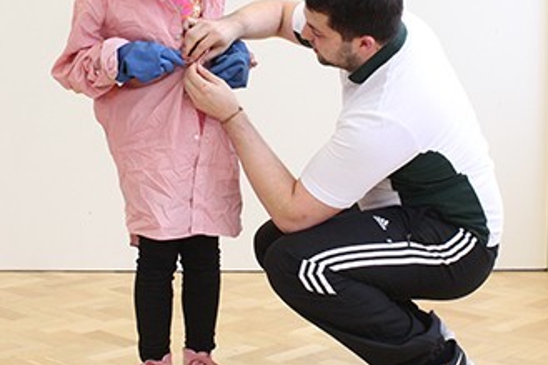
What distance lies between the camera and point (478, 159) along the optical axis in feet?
7.56

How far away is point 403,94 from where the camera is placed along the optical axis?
2179mm

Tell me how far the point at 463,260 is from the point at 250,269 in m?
1.76

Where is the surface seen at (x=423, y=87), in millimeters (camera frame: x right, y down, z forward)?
(286, -181, 2199)

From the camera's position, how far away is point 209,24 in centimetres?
225

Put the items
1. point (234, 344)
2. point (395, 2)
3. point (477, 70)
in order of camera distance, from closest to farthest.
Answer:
point (395, 2) → point (234, 344) → point (477, 70)

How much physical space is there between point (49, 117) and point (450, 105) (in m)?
2.05

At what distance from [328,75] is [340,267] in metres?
1.81

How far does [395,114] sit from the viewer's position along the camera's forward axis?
2.17 meters

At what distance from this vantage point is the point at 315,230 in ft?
7.46

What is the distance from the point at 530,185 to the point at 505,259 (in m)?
0.27

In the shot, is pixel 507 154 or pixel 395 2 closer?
pixel 395 2

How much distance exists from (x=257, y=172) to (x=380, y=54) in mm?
330

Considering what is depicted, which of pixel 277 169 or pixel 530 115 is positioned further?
pixel 530 115

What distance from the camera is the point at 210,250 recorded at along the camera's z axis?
7.78ft

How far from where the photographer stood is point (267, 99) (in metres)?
3.96

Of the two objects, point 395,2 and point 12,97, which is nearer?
point 395,2

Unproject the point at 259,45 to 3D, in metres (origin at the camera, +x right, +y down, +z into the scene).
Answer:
(-0.05, -0.47, 3.94)

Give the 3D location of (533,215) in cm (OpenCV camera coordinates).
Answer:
(89, 11, 399)

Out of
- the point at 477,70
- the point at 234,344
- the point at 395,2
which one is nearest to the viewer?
the point at 395,2

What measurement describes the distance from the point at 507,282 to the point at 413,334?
5.08 ft

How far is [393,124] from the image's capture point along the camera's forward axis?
7.09 ft

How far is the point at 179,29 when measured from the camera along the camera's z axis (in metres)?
2.29
